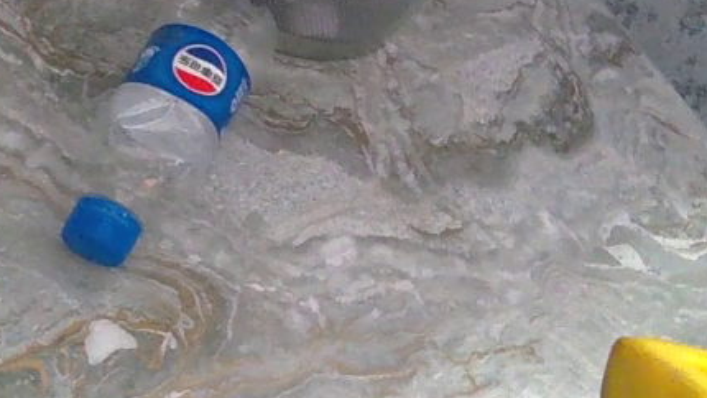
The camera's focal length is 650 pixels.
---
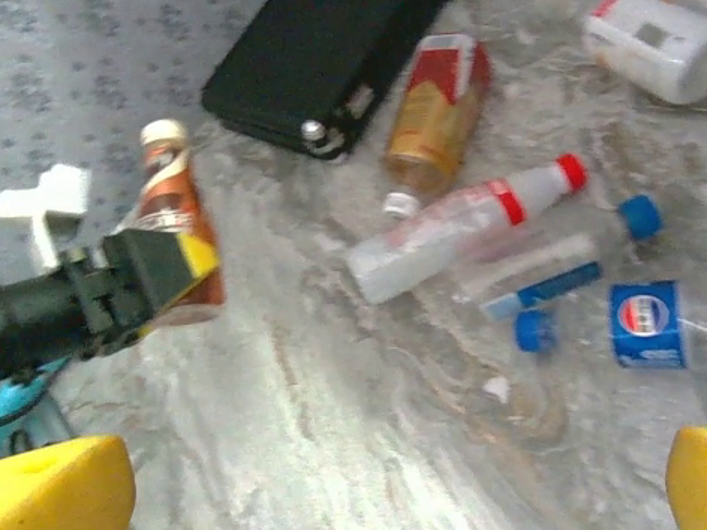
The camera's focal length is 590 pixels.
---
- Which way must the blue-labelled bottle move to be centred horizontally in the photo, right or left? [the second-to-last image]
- Right
